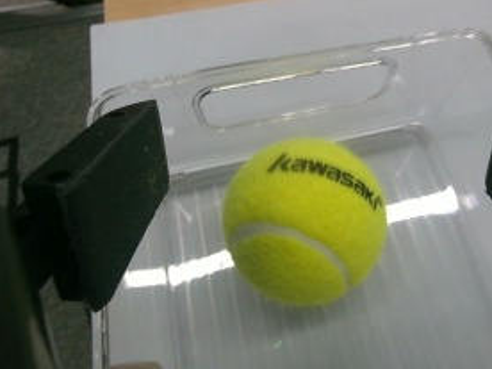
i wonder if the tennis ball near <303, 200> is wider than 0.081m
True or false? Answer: False.
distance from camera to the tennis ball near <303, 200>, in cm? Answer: 13.9cm.
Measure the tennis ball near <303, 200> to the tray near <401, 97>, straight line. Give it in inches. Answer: 4.5in.
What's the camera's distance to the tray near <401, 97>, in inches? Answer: 8.8in.
